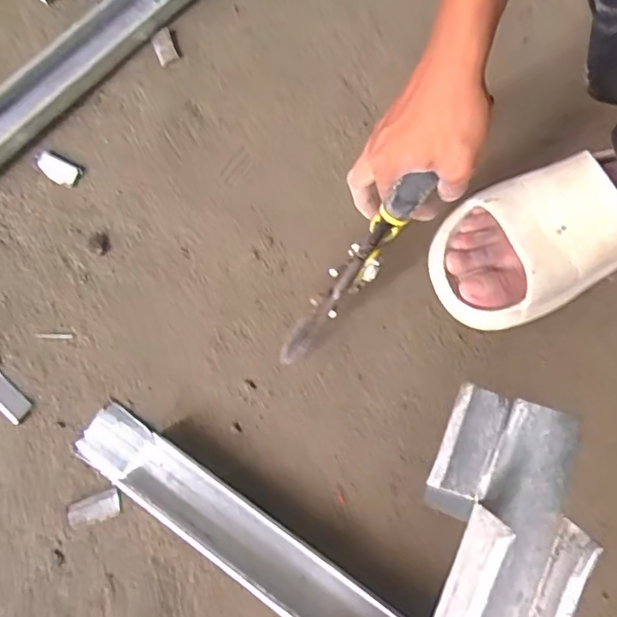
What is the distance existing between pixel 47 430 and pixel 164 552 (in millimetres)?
135

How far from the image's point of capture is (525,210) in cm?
44.4

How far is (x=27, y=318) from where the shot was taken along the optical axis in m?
0.47

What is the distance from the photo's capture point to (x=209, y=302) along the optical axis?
0.49 meters

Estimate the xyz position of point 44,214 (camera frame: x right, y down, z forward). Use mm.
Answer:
(-238, -85, 503)

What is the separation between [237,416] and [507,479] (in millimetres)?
287

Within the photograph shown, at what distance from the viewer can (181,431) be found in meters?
0.45

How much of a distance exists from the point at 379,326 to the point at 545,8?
398 millimetres

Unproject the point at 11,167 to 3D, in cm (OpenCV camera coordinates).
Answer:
(-27.4, -13.0, 51.3)

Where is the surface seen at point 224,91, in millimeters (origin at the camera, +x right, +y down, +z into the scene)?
(-82, -212, 551)

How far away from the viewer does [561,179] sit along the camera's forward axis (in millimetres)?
451

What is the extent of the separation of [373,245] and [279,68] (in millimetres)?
244

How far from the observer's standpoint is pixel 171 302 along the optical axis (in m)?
0.49

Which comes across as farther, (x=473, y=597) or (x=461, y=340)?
(x=461, y=340)

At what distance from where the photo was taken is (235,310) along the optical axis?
486mm

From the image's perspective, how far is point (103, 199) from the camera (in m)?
0.51

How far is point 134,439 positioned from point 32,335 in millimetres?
129

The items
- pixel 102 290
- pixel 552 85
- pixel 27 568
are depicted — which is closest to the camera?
pixel 27 568

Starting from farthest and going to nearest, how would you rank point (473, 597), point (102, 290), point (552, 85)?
point (552, 85) > point (102, 290) > point (473, 597)

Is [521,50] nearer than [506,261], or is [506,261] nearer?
[506,261]

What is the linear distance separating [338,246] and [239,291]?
9.6 centimetres

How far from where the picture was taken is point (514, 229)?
1.456 ft
